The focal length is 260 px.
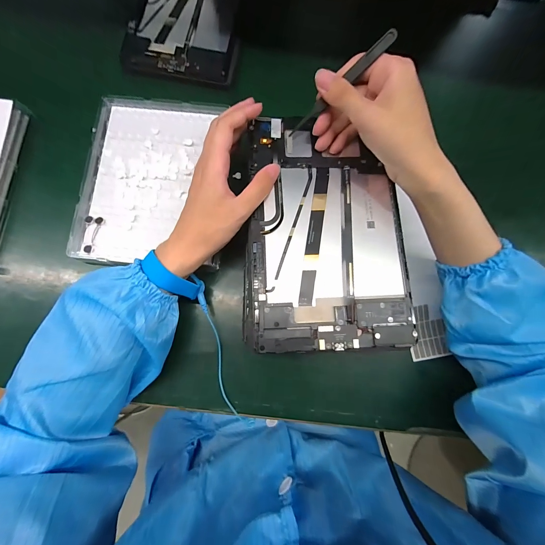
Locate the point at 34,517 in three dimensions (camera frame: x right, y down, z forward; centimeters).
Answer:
(-16.4, 16.9, 18.1)

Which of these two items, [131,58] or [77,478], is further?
[131,58]

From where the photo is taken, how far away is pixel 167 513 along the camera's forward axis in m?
0.239

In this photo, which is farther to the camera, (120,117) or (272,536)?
(120,117)

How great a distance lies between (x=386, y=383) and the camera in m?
0.313

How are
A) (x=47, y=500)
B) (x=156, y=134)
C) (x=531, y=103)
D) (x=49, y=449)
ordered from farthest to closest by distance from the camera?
(x=531, y=103) → (x=156, y=134) → (x=49, y=449) → (x=47, y=500)

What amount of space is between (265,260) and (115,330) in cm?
15.1

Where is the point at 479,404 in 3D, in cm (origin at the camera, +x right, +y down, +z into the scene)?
(19.2, 12.2, 24.3)

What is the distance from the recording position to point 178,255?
0.248 meters

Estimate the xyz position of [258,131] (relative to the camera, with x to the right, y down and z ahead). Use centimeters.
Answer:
(-1.4, -14.5, 26.9)

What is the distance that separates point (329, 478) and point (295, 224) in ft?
0.982

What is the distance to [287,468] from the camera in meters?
0.323

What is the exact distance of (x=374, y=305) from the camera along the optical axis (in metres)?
0.241

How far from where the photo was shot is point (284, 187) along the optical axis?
263 millimetres

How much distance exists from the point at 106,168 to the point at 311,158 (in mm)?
253

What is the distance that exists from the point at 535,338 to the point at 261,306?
241 millimetres

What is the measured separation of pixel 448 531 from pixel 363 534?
0.076m

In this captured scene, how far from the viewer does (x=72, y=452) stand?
0.228 meters

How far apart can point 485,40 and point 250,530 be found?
1115 mm

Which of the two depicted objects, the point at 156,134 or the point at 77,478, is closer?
the point at 77,478

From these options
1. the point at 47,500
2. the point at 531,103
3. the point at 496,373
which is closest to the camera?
the point at 47,500

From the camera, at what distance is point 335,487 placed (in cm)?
29.9

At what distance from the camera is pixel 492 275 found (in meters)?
0.229
